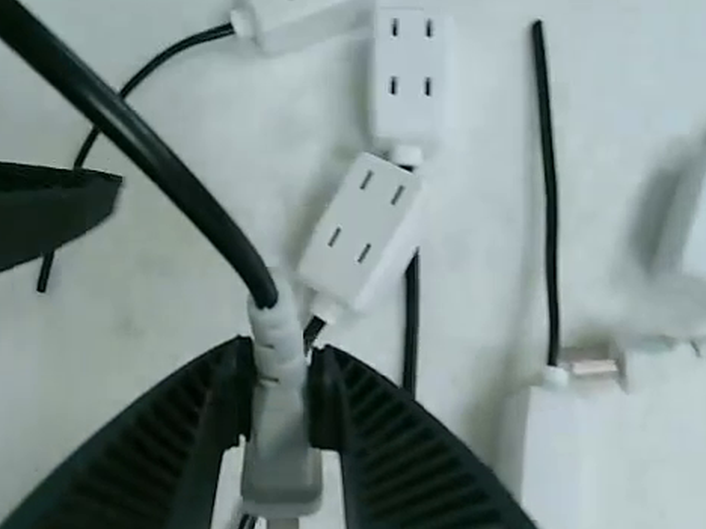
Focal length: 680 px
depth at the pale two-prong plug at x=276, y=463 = 12.7 cm
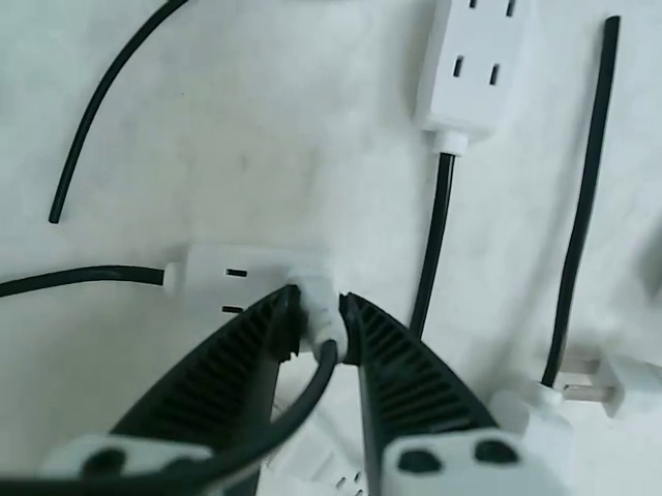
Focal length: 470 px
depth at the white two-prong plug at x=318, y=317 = 12.1 cm
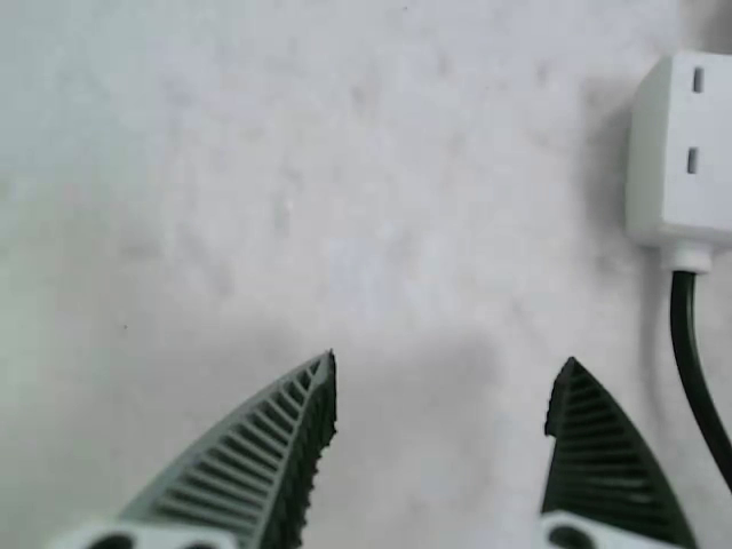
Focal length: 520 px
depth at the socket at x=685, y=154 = 12.7 cm
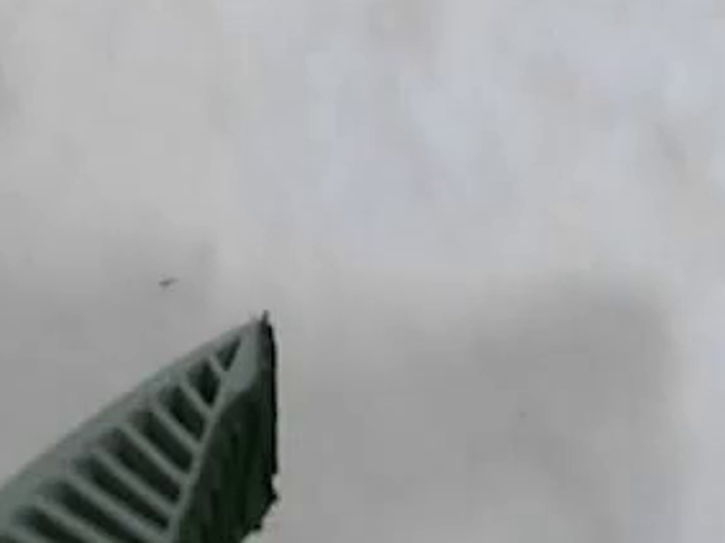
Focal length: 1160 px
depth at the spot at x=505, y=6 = 13.0 cm
